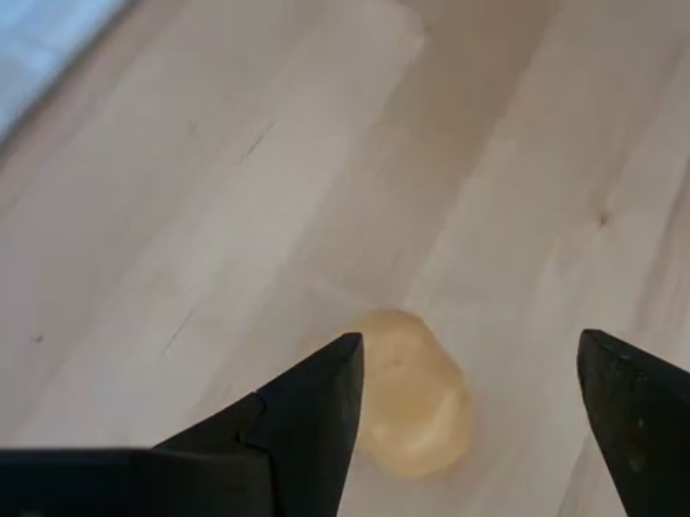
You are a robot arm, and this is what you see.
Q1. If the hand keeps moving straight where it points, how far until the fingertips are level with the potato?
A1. 1.3in

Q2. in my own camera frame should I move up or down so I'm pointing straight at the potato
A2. Down

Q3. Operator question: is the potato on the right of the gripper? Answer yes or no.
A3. No

